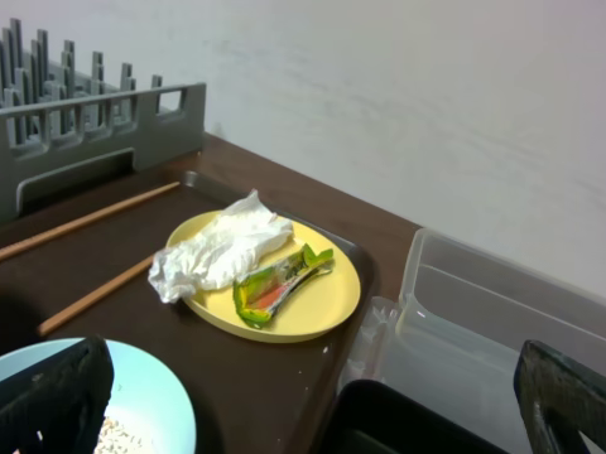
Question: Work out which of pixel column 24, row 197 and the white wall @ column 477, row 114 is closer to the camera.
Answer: pixel column 24, row 197

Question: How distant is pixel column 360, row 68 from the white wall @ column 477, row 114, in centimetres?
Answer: 17.0 cm

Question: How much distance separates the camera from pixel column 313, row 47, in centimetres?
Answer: 58.4 cm

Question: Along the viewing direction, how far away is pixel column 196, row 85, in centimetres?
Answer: 56.6 cm

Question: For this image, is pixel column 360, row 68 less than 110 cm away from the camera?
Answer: yes

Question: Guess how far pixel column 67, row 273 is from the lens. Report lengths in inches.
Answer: 13.1 in

